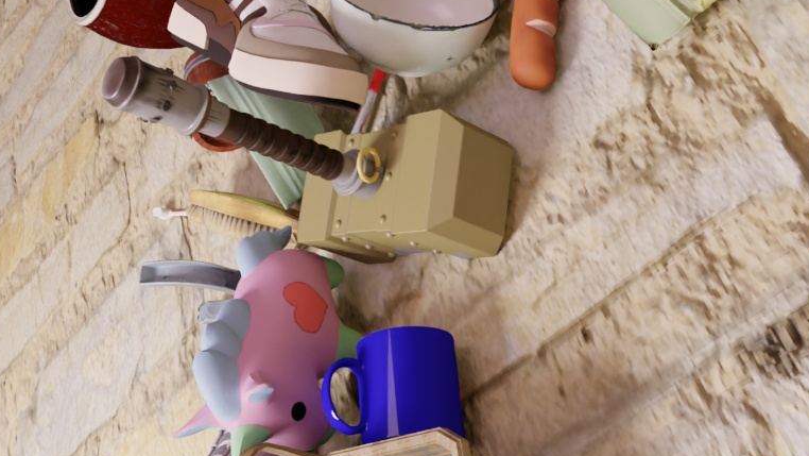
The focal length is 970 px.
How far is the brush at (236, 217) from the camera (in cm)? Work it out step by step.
Edges: (189, 208), (298, 227)
Physical span parallel to the image plane ≈ 11.7 cm
Span in pixels = √((298 − 189)² + (227 − 208)²) = 111 px
Distance from the camera = focal length × physical span / span in pixels = 970 × 11.7 / 111 = 102.2 cm
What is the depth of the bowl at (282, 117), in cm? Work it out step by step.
Edges: (221, 77), (298, 202)
Physical span parallel to the image plane ≈ 14.7 cm
Span in pixels = √((298 − 221)² + (202 − 77)²) = 147 px
Distance from the camera = focal length × physical span / span in pixels = 970 × 14.7 / 147 = 97.0 cm
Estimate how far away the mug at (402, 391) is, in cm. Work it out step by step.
Edges: (320, 390), (460, 389)
Physical span parallel to the image plane ≈ 10.9 cm
Span in pixels = √((460 − 320)² + (390 − 389)²) = 140 px
Distance from the camera = focal length × physical span / span in pixels = 970 × 10.9 / 140 = 75.5 cm
